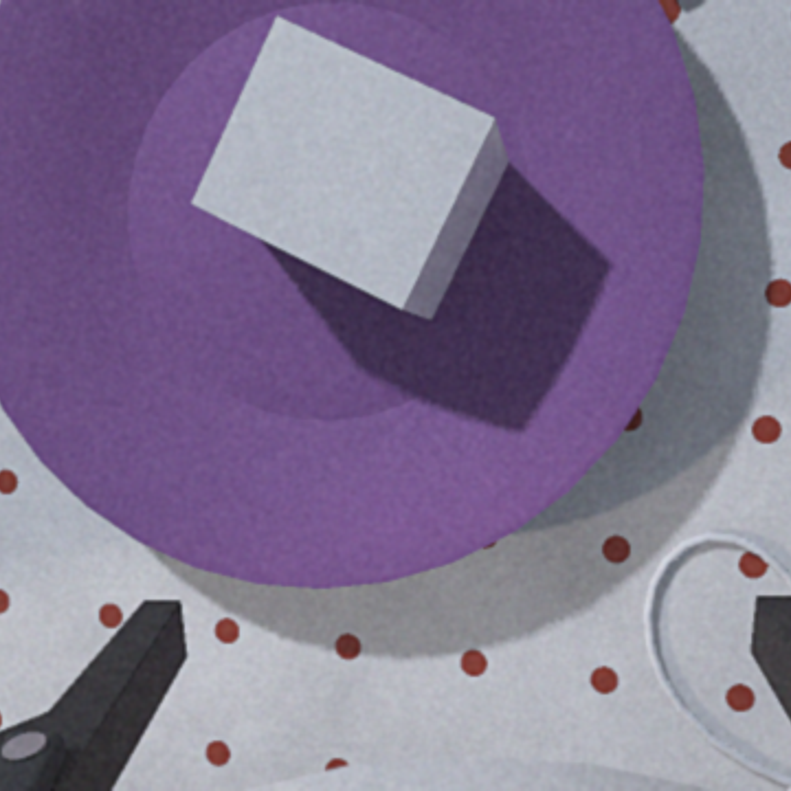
Across and up/down, how far is the plate at pixel column 277, row 357 from where the TCP is pointing in centimetres? Use a full sentence.
The gripper is lined up with the plate at pixel column 277, row 357 once it moves 6.3 centimeters to the left and 1.1 centimeters up.
Which is nearer to the fingers' tips: the point at column 113, row 425 or the block at pixel column 354, row 168? Use a full sentence.
Of the point at column 113, row 425 and the block at pixel column 354, row 168, the manipulator's fingertips sit nearer to the block at pixel column 354, row 168.
how far is the plate at pixel column 277, row 357 in front of gripper along the direction its pointing
(Unit: centimetres) Use a full sentence.
For the fingertips to be even with the plate at pixel column 277, row 357, the arm must advance 14.6 centimeters.
